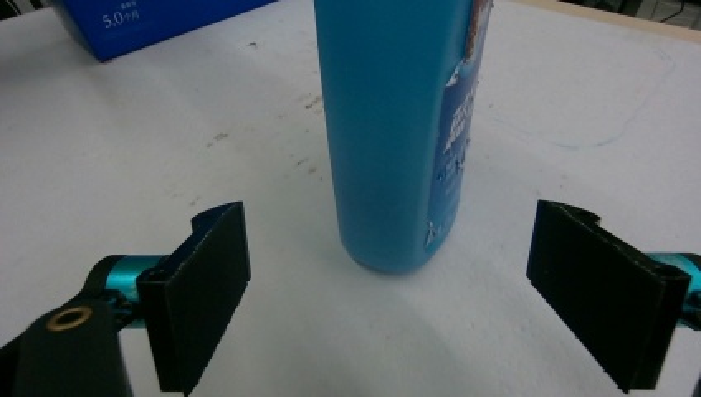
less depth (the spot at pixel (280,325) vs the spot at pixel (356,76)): the spot at pixel (356,76)
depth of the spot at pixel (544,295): 97 mm
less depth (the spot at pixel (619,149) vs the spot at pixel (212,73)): the spot at pixel (619,149)
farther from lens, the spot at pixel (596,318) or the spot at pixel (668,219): the spot at pixel (668,219)
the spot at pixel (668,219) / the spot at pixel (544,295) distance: 131 mm
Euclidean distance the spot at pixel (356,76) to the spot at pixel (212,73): 251 mm
